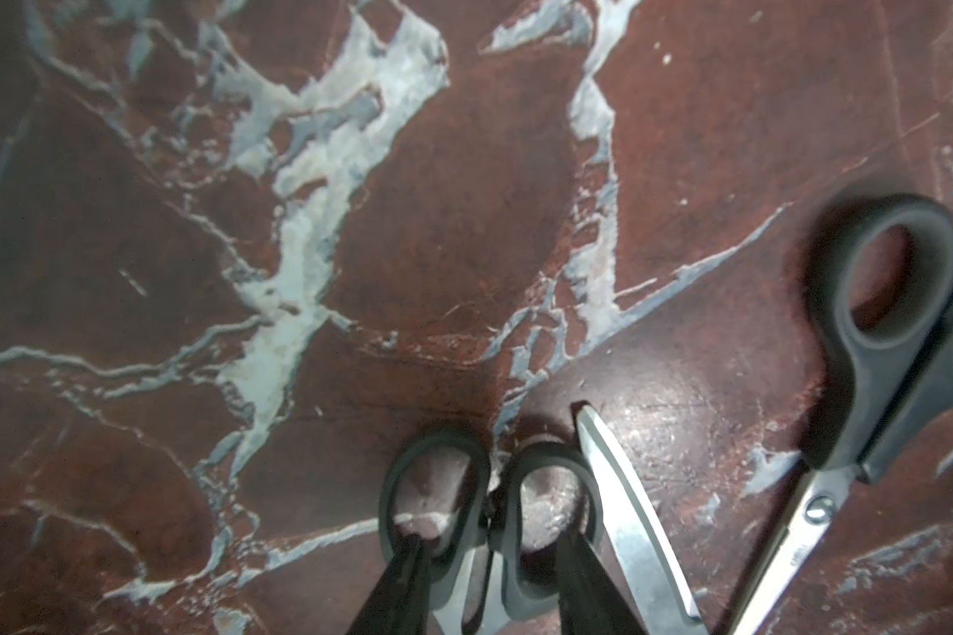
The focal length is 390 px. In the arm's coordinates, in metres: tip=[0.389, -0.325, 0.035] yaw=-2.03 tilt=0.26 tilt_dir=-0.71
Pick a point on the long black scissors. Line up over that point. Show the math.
Long black scissors: pixel (900, 378)
Where the gripper would land: (489, 512)
Error right in the image ≈ 0.103 m
Error up in the image ≈ 0.035 m
Image right, in the arm's axes = (cos(yaw), sin(yaw)) = (cos(-2.03), sin(-2.03)) = (-0.443, -0.896)
Image up, in the arm's axes = (-sin(yaw), cos(yaw)) = (0.896, -0.443)
Move = error right × image right + error up × image up = 0.103 × (-0.443, -0.896) + 0.035 × (0.896, -0.443) = (-0.014, -0.108) m
Goal = tip + move = (0.389, -0.325) + (-0.014, -0.108) = (0.375, -0.433) m
Distance to move = √((-0.014)² + (-0.108)²) = 0.109 m
Already lined up (within 0.02 m)? 0.109 ≥ 0.02, so no
